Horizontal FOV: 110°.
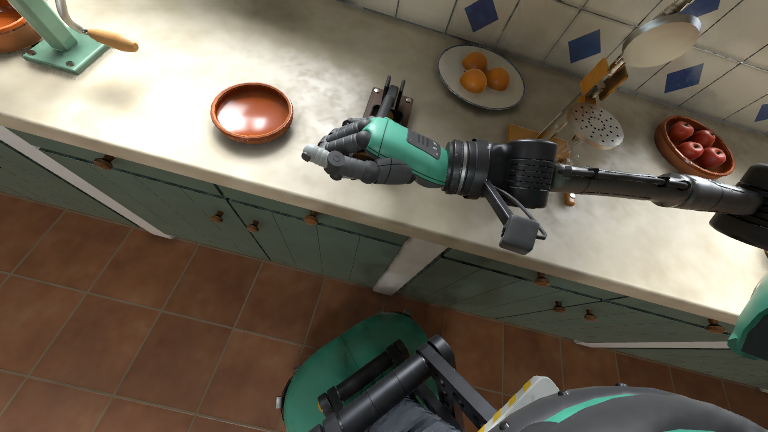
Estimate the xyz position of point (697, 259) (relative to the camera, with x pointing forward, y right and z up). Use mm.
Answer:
(602, 693, -96)

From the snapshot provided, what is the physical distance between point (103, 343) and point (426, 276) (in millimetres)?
1261

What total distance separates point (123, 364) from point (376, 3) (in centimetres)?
153.4

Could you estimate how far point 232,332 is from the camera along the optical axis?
1.13 m

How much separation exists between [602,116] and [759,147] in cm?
81.9

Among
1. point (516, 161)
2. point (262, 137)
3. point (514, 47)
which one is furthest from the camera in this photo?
point (514, 47)

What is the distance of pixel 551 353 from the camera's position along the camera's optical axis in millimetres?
1318

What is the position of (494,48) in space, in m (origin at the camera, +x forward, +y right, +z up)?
(0.811, 0.329, 0.499)

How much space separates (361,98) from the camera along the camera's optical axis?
0.64 meters

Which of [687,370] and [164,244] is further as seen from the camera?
[687,370]

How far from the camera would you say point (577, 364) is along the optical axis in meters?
1.32

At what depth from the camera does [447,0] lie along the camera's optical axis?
0.73m

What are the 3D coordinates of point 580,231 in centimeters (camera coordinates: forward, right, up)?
(58.1, 41.9, -3.3)

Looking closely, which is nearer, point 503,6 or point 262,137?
point 262,137

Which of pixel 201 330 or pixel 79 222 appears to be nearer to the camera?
pixel 201 330

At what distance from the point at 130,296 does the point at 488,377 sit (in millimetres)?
1572

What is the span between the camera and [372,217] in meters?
0.52

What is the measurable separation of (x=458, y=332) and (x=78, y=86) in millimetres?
1451

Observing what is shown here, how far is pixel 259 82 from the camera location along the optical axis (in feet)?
1.88

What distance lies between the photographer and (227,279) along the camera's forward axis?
3.991ft

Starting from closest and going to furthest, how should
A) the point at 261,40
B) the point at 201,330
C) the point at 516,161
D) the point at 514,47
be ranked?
the point at 516,161 → the point at 261,40 → the point at 514,47 → the point at 201,330

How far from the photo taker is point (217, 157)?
511 mm

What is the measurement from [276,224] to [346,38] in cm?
53.9
